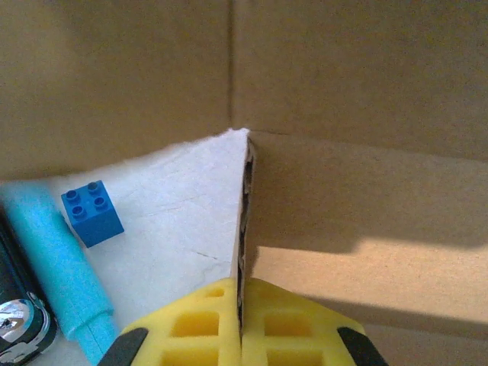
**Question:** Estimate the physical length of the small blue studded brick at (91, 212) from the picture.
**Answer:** The estimate for the length of the small blue studded brick at (91, 212) is 4.7 centimeters.

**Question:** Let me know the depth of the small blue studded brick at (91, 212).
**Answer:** Measured from the camera, the small blue studded brick at (91, 212) is 22.5 centimeters away.

